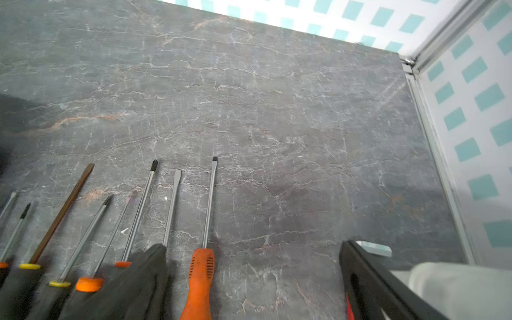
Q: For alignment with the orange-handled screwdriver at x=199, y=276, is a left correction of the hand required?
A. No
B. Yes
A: B.
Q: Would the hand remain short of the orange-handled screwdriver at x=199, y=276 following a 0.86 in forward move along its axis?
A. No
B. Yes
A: B.
